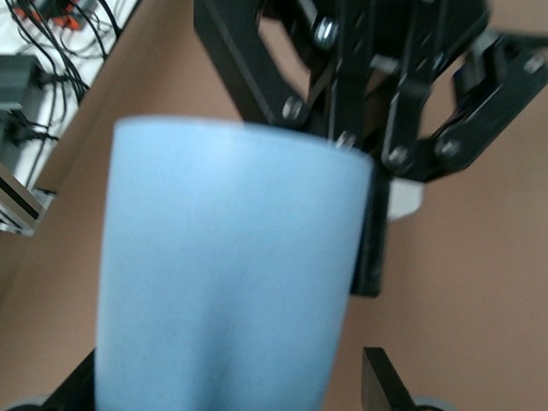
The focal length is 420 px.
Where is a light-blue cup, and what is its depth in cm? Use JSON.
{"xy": [233, 227], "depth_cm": 8.2}
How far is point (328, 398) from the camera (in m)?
0.53
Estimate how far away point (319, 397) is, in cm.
10.2
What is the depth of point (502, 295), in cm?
60.5
